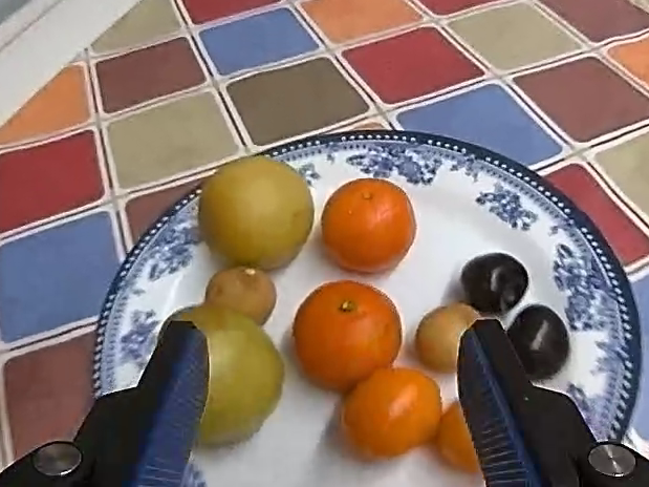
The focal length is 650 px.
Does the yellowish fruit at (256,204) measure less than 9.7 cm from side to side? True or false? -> True.
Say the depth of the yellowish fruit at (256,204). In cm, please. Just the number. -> 26
